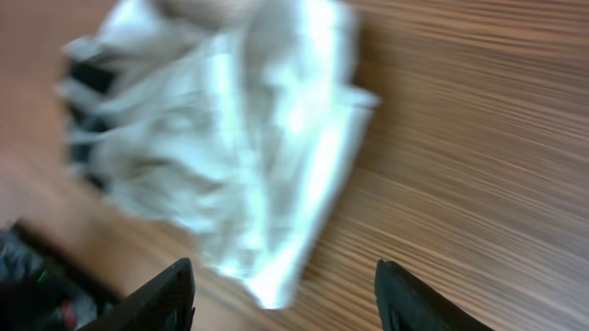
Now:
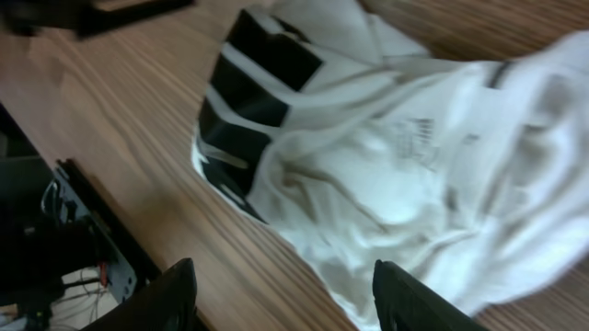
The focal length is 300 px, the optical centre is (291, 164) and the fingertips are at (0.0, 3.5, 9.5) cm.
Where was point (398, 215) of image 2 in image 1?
[216, 173]
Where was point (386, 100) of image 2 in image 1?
[169, 85]
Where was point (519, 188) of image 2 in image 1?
[266, 123]
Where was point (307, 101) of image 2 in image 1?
[122, 103]
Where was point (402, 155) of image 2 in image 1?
[203, 125]
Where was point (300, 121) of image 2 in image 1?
[126, 120]
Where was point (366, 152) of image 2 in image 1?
[174, 131]
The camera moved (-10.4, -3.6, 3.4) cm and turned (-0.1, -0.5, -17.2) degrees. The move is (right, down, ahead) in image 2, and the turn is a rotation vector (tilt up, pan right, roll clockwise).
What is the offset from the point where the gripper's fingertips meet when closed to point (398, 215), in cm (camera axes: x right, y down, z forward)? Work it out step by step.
In image 1: (216, 173)
Lens distortion: small
Corrected for the turn = (216, 173) rotated by (0.1, 0.5, 17.2) degrees = (220, 150)
Parallax in x = 220 - 398 = -178 px
Pixels from centre = 220 - 291 = -71 px
Depth = (focal length * move right - pixels from centre * move ahead) / parallax = (300 * (-10.4) - (-71) * 3.4) / (-178) = (-3120 - (-241.4)) / (-178) = -2878.6 / (-178) = 16.2 cm
Right of the camera = (x - centre x) * depth / focal length = (398 - 291) * 16.2 / 300 = 5.8 cm
Down from the camera = (y - centre y) * depth / focal length = (215 - 164) * 16.2 / 300 = 2.8 cm
From the fingertips = (right, down, depth) - fingertips = (5.8, 2.8, 16.2) - (0.0, 3.5, 9.5) = (5.8, -0.7, 6.7) cm
Would closing now pinch that exact spot? no
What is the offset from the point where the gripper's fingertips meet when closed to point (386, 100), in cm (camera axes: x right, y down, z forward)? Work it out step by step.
In image 1: (169, 85)
Lens distortion: small
Corrected for the turn = (169, 85) rotated by (0.1, 0.5, 17.2) degrees = (201, 53)
Parallax in x = 201 - 386 = -185 px
Pixels from centre = 201 - 291 = -90 px
Depth = (focal length * move right - pixels from centre * move ahead) / parallax = (300 * (-10.4) - (-90) * 3.4) / (-185) = (-3120 - (-306)) / (-185) = -2814 / (-185) = 15.2 cm
Right of the camera = (x - centre x) * depth / focal length = (386 - 291) * 15.2 / 300 = 4.8 cm
Down from the camera = (y - centre y) * depth / focal length = (100 - 164) * 15.2 / 300 = -3.2 cm
From the fingertips = (right, down, depth) - fingertips = (4.8, -3.2, 15.2) - (0.0, 3.5, 9.5) = (4.8, -6.7, 5.7) cm
Would closing now pinch that exact spot? no
